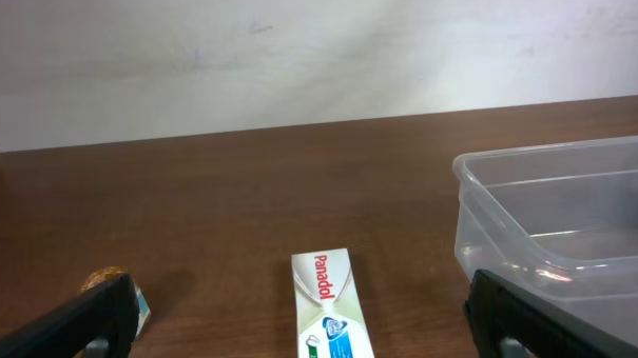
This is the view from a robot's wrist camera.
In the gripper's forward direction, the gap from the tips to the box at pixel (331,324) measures 96 mm.
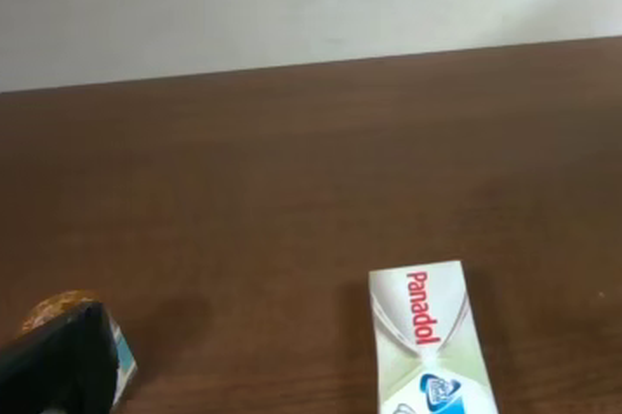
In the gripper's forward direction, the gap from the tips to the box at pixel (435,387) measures 96 mm.
